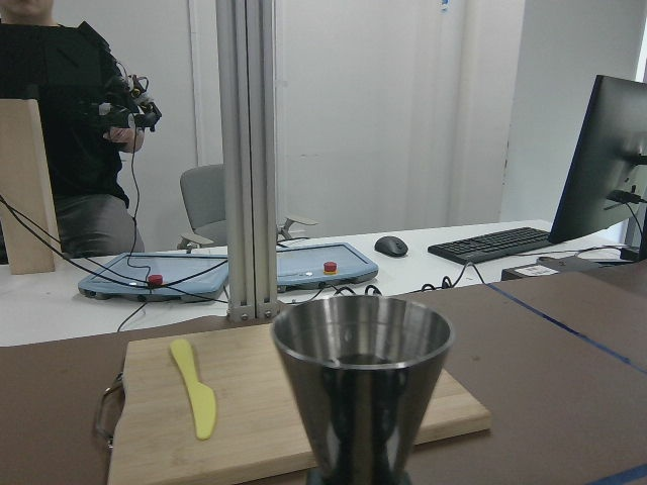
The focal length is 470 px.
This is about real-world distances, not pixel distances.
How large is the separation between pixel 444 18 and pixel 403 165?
82.1 centimetres

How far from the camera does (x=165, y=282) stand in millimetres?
977

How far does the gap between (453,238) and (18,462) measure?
1246 millimetres

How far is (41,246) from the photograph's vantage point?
1.10 m

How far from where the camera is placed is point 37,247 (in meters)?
1.09

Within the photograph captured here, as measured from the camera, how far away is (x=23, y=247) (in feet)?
3.56

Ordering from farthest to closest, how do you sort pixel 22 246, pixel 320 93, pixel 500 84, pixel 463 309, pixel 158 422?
pixel 320 93 → pixel 500 84 → pixel 22 246 → pixel 463 309 → pixel 158 422

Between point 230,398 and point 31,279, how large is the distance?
0.85 m

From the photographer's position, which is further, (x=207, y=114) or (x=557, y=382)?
(x=207, y=114)

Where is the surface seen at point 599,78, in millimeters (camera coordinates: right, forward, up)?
(480, 815, 291)

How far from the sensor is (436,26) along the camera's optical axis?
2.55m

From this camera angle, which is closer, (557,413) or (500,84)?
(557,413)

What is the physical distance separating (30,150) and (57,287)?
1.034 feet

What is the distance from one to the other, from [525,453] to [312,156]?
7.727 feet

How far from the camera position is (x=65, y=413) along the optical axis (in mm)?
451

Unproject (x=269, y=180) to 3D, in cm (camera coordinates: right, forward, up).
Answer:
(-6.9, 59.3, 8.2)

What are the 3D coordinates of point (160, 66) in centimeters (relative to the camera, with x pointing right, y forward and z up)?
(-78.6, 225.4, 86.0)

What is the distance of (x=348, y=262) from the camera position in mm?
1125

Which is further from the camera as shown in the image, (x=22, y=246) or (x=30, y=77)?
(x=22, y=246)

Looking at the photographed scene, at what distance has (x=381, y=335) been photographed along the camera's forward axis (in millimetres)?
148

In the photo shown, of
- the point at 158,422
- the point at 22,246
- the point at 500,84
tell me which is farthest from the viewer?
the point at 500,84

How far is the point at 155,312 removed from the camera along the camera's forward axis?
0.91 metres

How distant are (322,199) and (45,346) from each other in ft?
7.33
